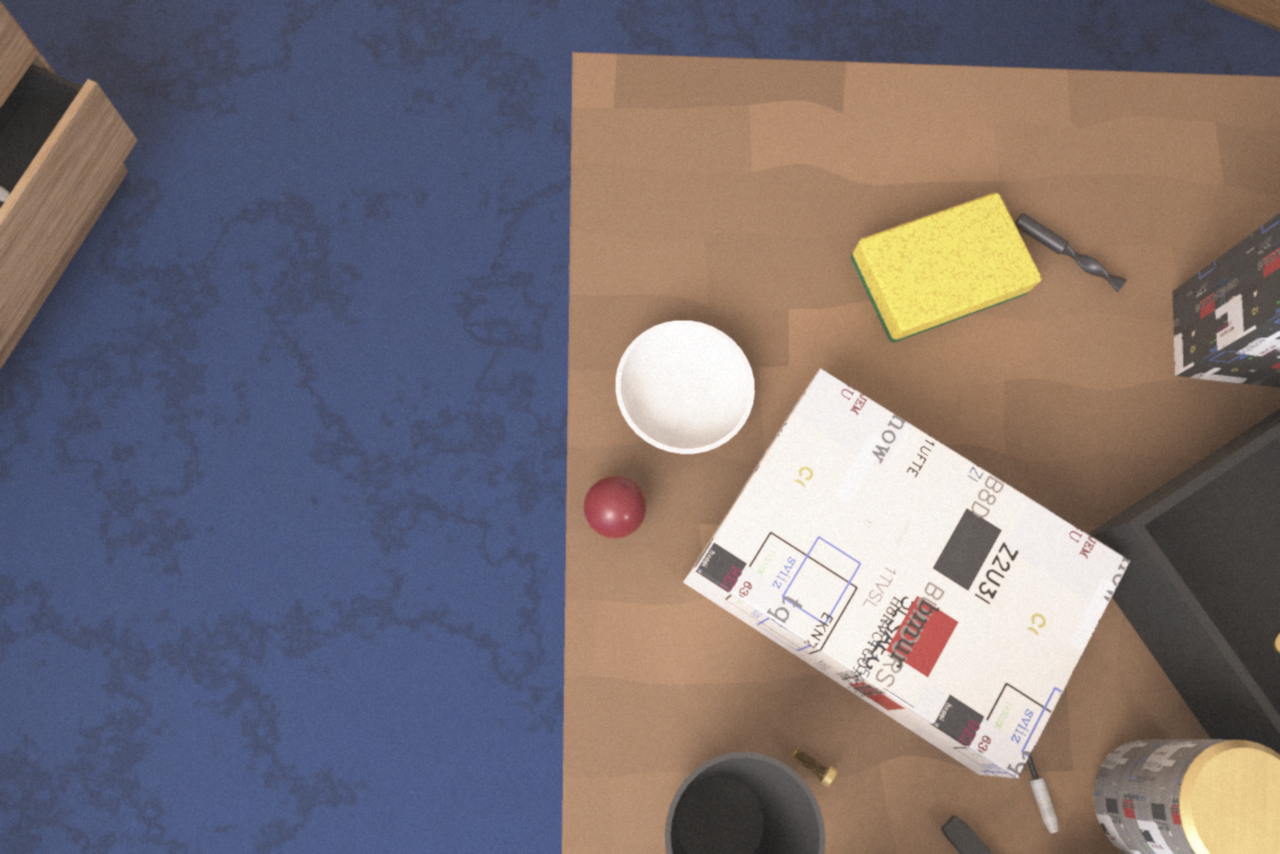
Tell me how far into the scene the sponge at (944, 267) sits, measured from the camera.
About 76.1 centimetres

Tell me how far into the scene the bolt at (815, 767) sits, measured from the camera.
About 68.6 centimetres

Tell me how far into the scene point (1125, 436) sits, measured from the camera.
About 76.6 centimetres

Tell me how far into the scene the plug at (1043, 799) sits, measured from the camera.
About 69.1 centimetres

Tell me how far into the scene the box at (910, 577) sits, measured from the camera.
About 66.5 centimetres

